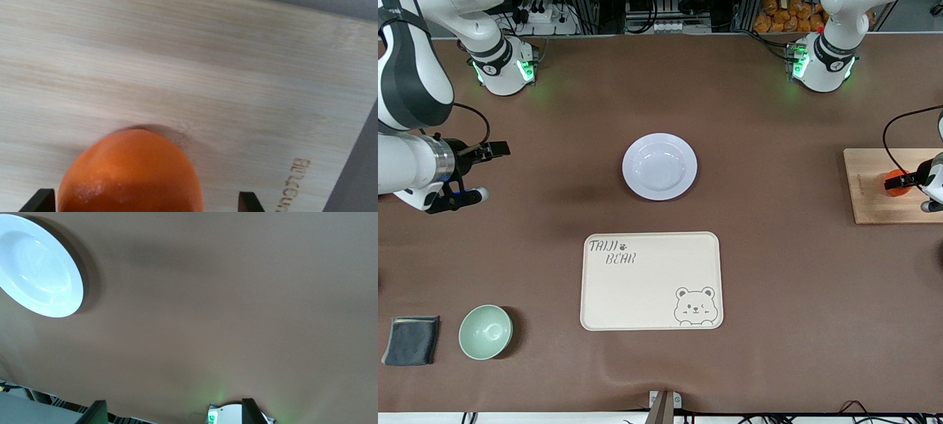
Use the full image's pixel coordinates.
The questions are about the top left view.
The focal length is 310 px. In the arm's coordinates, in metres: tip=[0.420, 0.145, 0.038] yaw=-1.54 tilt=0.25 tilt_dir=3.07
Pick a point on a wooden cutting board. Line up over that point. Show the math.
Wooden cutting board: pixel (149, 64)
Spot straight below the gripper: (147, 208)
Offset right in the picture ≈ 0.002 m
Offset up in the picture ≈ 0.072 m
Picture right, in the arm's axes = (cos(yaw), sin(yaw)) = (cos(-1.54), sin(-1.54)) = (0.031, -1.000)
Picture up, in the arm's axes = (-sin(yaw), cos(yaw)) = (1.000, 0.031)
Move = offset right × picture right + offset up × picture up = 0.002 × (0.031, -1.000) + 0.072 × (1.000, 0.031) = (0.072, 0.000) m
Goal = tip + move = (0.420, 0.145) + (0.072, 0.000) = (0.492, 0.145) m
Length of the move = √(0.072² + 0.000²) = 0.072 m
Lined up already (within 0.02 m)? 0.072 ≥ 0.02, so no
